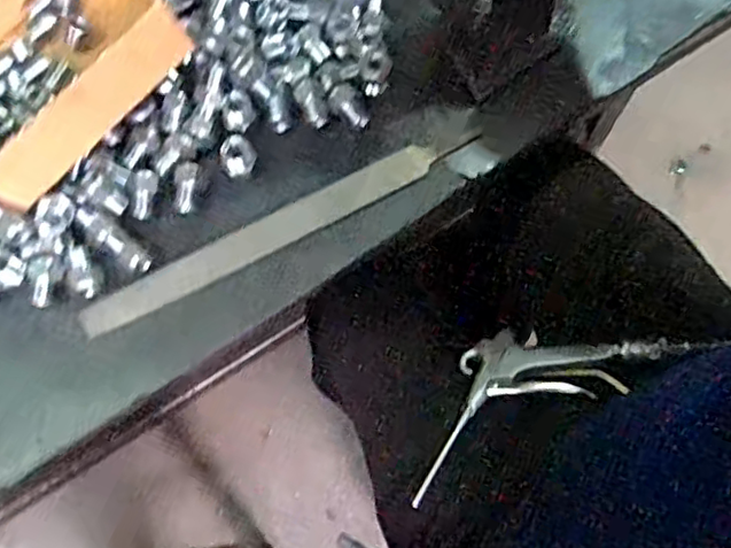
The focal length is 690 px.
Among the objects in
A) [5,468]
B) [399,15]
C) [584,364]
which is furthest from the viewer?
[584,364]

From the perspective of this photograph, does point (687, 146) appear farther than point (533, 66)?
Yes

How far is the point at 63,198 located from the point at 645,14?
17.37 inches

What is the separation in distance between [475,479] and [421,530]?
0.191 feet

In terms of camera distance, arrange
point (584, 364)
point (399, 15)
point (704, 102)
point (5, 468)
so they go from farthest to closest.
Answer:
point (704, 102), point (584, 364), point (399, 15), point (5, 468)

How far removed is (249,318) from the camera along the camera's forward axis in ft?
1.569

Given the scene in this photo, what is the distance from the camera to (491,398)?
22.46 inches

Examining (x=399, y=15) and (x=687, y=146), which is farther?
(x=687, y=146)

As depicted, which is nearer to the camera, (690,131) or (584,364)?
(584,364)

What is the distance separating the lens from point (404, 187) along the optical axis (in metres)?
0.484

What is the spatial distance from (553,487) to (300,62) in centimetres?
37.2

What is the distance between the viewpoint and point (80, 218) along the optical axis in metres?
0.458

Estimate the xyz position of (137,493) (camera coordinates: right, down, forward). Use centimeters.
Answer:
(-29.8, 28.6, 90.6)

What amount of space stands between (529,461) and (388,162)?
26.2 cm

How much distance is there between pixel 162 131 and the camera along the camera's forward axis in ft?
1.557

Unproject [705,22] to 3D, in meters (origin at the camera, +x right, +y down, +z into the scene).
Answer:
(0.264, -0.195, 0.536)

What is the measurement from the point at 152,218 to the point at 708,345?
0.429 metres

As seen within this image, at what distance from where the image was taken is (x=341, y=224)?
480 millimetres

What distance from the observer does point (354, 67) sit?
0.485 m

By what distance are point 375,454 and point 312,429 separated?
1.509 ft

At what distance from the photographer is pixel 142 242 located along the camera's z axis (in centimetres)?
46.3

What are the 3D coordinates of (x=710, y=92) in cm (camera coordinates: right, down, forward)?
(54.6, -28.6, 108.9)

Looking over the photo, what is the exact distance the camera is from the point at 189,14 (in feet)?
1.623
